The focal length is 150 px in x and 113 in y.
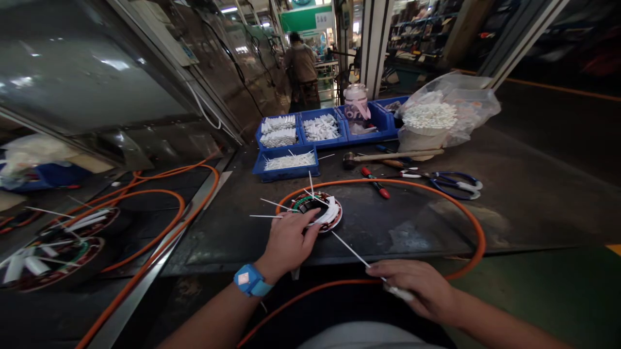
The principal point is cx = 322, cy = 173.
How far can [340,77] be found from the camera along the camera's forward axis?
1263 mm

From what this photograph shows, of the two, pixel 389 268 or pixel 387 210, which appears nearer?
pixel 389 268

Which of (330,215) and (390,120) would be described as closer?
(330,215)

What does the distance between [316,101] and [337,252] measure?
3.212 meters

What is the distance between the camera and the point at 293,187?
1.522 ft

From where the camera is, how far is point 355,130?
57.4 cm

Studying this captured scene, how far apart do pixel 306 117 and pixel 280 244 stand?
64.0 centimetres

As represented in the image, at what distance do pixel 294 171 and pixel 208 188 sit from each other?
0.306m

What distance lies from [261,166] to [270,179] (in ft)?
0.243

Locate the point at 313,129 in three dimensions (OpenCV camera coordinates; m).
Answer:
(-0.034, -0.223, 0.584)

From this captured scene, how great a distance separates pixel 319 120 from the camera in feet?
2.066

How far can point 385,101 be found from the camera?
0.642 meters

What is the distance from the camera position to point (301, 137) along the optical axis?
1.758ft

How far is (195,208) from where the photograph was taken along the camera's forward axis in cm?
45.0

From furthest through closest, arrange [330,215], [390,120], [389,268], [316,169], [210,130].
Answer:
[210,130] > [390,120] > [316,169] > [330,215] > [389,268]

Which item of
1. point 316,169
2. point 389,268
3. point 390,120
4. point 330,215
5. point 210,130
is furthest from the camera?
point 210,130

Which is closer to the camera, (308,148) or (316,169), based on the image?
(316,169)

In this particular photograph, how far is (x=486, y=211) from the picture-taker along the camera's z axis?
32.5cm

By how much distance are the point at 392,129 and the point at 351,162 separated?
0.740ft

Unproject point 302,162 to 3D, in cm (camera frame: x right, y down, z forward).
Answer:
(-6.4, -4.5, 49.8)

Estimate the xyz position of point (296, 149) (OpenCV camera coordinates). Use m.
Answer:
(-0.093, -0.111, 0.534)

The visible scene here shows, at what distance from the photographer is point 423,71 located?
2.945ft

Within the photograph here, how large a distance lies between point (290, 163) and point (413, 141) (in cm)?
37.0
